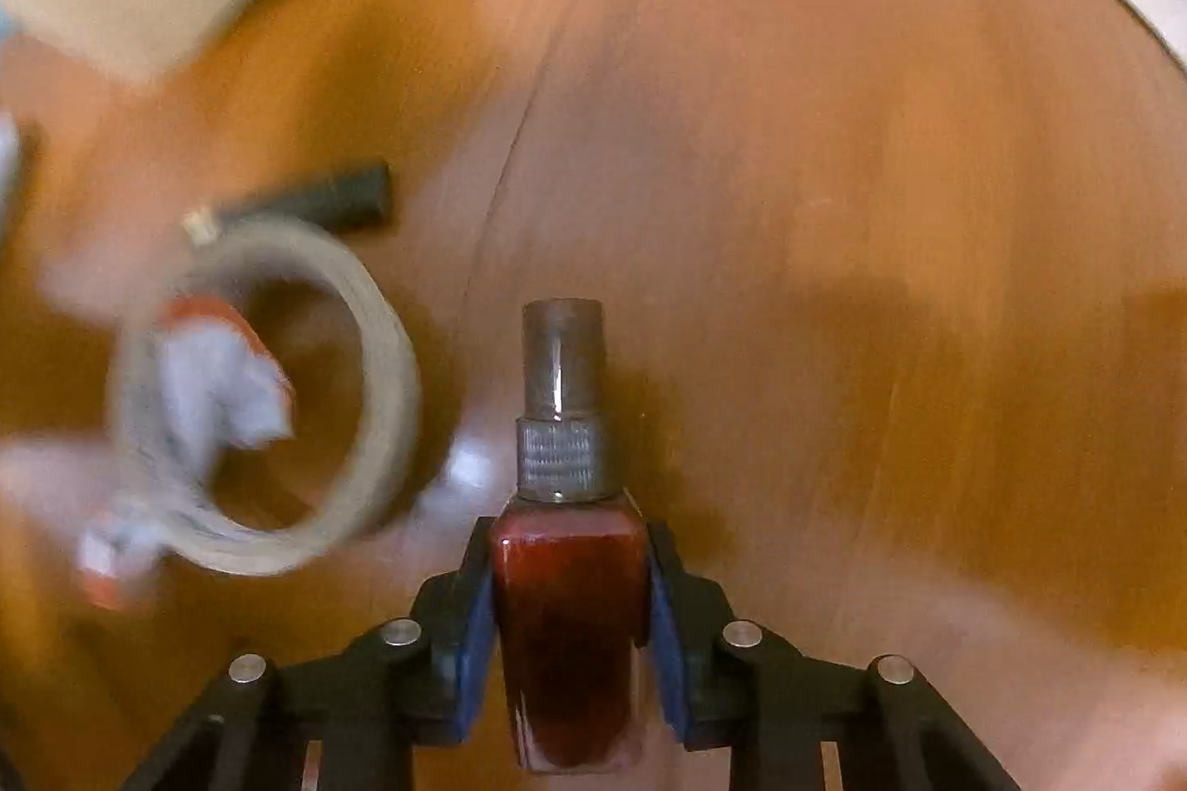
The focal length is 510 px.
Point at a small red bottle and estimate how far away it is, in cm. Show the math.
Pixel: (567, 636)
Opposite edges: (492, 538), (646, 533)
Size in pixels = sqrt((646 - 492)**2 + (538 - 533)**2) = 154 px
Real size ~ 2.9 cm
Depth = focal length * real size / size in pixels = 510 * 2.9 / 154 = 9.6 cm
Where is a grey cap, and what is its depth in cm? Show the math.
Pixel: (561, 372)
Opposite edges: (564, 298), (569, 501)
Size in pixels = sqrt((569 - 564)**2 + (501 - 298)**2) = 203 px
Real size ~ 4.1 cm
Depth = focal length * real size / size in pixels = 510 * 4.1 / 203 = 10.3 cm
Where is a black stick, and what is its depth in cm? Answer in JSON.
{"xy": [326, 200], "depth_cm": 12.5}
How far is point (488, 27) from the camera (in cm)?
12.6
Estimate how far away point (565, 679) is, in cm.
9.4
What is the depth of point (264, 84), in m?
0.130
